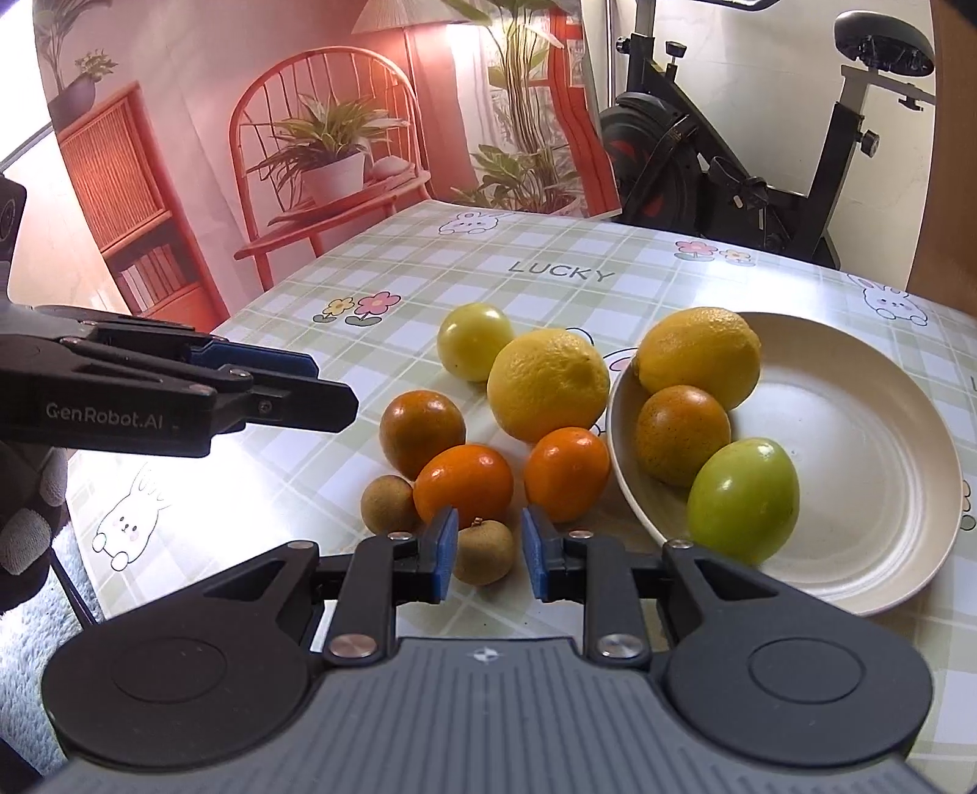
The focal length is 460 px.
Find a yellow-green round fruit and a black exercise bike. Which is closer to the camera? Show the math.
Yellow-green round fruit: at (548, 378), depth ≈ 19.1 cm
Black exercise bike: at (679, 178), depth ≈ 97.7 cm
Comparison: 19.1 < 97.7
Closer to the camera: yellow-green round fruit
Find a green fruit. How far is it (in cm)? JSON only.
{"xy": [744, 497], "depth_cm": 13.7}
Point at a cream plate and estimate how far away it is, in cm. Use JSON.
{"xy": [873, 453], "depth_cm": 17.4}
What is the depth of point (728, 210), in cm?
93.5
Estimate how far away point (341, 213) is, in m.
0.859
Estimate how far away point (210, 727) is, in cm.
3.4
